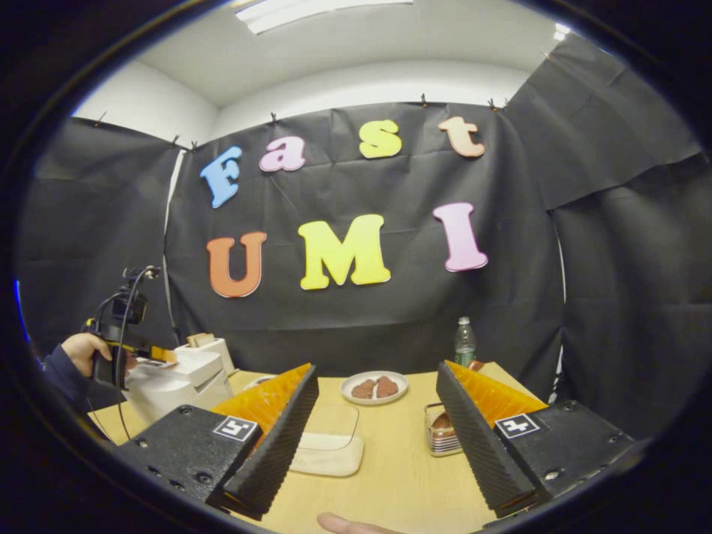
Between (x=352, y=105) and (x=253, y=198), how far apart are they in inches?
29.23

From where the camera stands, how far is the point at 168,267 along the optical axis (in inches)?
36.55

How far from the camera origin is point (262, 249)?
3.160ft

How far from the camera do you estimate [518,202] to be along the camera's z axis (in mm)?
842

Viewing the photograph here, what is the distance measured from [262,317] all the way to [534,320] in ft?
3.698

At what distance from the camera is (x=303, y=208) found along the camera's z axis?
0.975 m

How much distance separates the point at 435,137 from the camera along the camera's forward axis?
0.941m

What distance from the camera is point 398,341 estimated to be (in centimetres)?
86.6

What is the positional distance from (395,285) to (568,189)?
863 millimetres

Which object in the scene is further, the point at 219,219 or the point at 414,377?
the point at 219,219

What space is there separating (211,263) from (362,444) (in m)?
0.985

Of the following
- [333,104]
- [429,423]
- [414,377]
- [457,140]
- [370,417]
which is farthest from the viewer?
[333,104]

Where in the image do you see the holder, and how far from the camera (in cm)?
(443,437), 30.2 cm

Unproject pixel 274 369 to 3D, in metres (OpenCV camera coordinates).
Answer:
(-0.345, 0.479, 0.887)

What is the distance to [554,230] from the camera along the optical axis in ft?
2.606

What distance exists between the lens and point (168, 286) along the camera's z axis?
2.987ft

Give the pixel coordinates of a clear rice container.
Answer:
(331, 440)

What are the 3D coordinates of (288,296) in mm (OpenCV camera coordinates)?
(-269, 132, 932)

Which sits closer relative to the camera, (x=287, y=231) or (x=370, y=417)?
(x=370, y=417)

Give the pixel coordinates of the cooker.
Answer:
[180,380]
